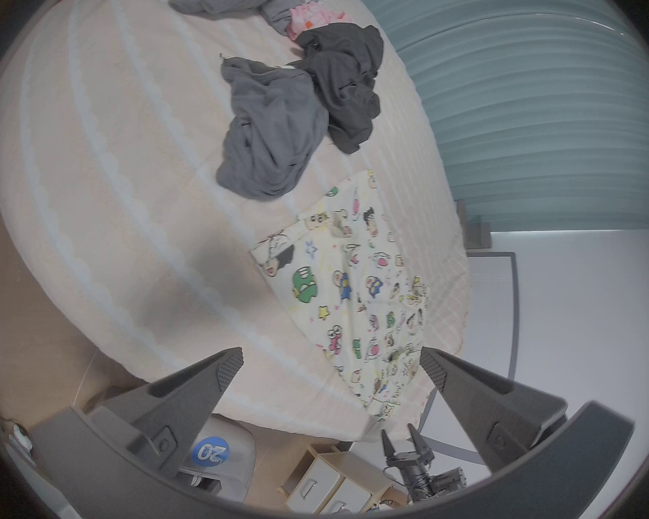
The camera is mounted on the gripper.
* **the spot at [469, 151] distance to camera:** 42.3 in
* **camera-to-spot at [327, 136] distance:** 11.7 in
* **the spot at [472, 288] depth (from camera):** 45.8 in
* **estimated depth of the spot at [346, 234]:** 12.3 in
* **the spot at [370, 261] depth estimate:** 14.6 in
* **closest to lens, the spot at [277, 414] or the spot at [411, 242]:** The spot at [277, 414]
